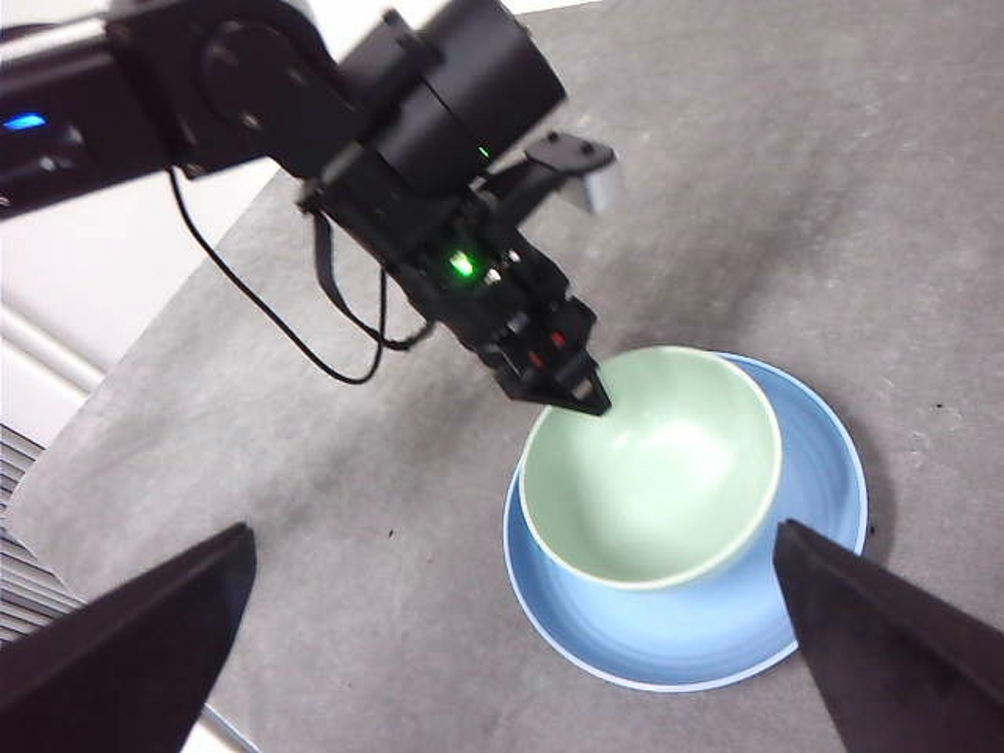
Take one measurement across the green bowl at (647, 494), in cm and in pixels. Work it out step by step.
Real size ≈ 12.5 cm
Edge pixels: (651, 349), (651, 587)
Apparent size = 587 - 349 = 238 px
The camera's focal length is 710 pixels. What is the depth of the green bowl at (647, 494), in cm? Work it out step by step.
Distance = focal length * real size / apparent size = 710 * 12.5 / 238 = 37.3 cm
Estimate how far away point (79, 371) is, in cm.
133.8
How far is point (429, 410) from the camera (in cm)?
53.8
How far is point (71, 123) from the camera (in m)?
0.248
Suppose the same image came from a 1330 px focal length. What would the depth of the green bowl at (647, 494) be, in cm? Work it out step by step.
Distance = focal length * real size / apparent size = 1330 * 12.5 / 238 = 69.9 cm
